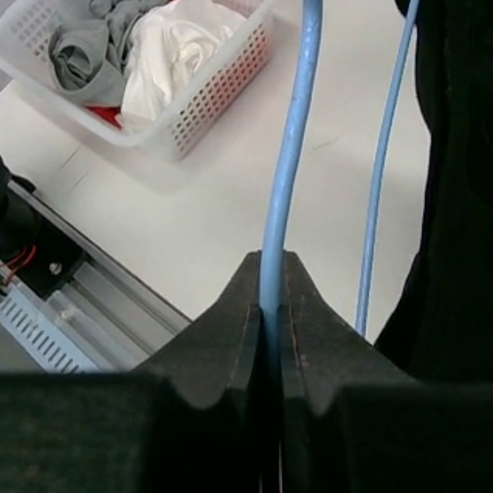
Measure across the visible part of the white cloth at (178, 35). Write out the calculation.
Actual span ~ 15.5 cm
Edge pixels: (124, 97), (210, 0)
Span in pixels = sqrt((210 - 124)**2 + (97 - 0)**2) = 130 px
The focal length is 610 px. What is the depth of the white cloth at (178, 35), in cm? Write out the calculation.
Depth = focal length * actual span / span in pixels = 610 * 15.5 / 130 = 72.7 cm
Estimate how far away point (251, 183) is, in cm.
66.5
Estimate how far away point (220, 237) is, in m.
0.64
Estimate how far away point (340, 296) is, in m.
0.57
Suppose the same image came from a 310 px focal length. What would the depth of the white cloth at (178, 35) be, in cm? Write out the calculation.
Depth = focal length * actual span / span in pixels = 310 * 15.5 / 130 = 37.0 cm
